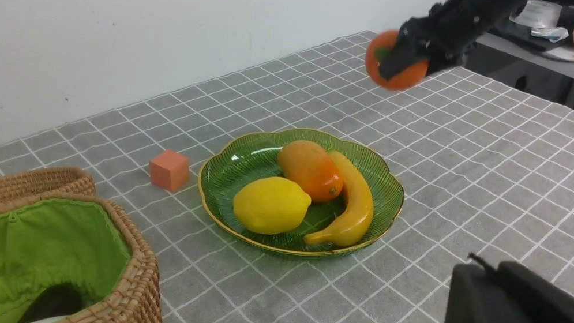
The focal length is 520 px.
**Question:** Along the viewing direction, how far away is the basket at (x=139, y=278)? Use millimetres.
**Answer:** 392 millimetres or so.

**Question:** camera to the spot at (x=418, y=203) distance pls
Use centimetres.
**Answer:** It's about 67.0 centimetres away.

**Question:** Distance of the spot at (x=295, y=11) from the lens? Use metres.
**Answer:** 0.987 metres from the camera.

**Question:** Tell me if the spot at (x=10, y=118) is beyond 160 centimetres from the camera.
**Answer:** No

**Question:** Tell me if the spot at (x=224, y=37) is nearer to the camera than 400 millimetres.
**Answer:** No

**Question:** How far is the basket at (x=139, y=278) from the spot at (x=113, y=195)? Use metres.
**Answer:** I'd say 0.284 metres.

